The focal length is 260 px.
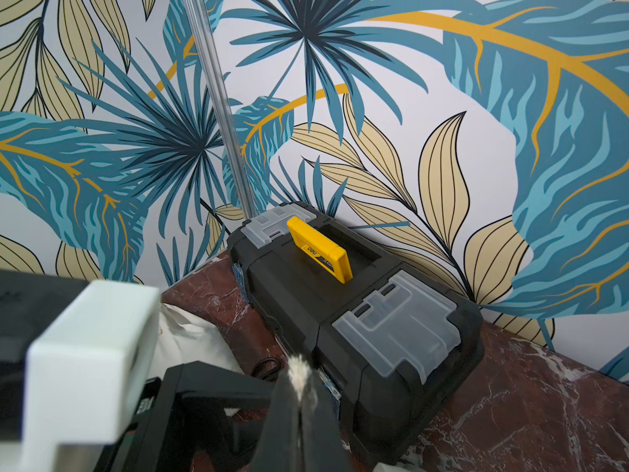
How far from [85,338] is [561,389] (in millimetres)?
586

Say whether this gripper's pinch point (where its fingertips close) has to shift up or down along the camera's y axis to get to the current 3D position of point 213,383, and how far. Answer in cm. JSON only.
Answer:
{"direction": "down", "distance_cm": 2.1}

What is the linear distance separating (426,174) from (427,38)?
0.617ft

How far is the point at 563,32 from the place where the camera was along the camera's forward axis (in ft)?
1.015

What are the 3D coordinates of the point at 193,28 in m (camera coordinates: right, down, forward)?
(-0.289, -0.460, 0.604)

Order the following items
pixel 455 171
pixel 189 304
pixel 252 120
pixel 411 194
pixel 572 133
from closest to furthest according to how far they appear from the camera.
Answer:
pixel 572 133 < pixel 455 171 < pixel 411 194 < pixel 189 304 < pixel 252 120

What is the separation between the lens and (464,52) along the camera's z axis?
0.367m

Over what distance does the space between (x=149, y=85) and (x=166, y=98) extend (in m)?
0.040

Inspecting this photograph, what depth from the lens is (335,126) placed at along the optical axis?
1.767 feet

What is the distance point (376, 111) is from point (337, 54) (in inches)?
4.62

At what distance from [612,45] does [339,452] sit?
44.8 centimetres

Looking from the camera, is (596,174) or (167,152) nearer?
(596,174)

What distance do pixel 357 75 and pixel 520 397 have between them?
539 millimetres

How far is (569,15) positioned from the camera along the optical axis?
0.302 meters

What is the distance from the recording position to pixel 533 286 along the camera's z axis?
45.4 centimetres

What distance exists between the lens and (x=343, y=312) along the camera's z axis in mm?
337

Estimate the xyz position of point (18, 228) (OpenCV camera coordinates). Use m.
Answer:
(-0.563, -0.013, 0.465)

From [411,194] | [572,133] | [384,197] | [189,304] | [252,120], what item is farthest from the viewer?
[252,120]

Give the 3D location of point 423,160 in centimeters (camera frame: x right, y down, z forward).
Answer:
(18.4, -12.2, 46.6)

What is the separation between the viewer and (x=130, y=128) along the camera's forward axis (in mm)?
563

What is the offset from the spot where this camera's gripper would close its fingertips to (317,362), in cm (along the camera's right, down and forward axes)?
(0.8, 9.6, 23.5)

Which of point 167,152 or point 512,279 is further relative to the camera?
point 167,152

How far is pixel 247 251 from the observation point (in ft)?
1.512

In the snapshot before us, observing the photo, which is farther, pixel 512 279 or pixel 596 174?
pixel 512 279

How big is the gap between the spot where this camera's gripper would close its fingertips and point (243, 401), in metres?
0.056

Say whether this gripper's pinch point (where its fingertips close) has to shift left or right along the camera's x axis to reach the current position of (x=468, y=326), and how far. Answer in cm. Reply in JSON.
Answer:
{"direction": "right", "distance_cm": 18.0}

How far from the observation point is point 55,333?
62 mm
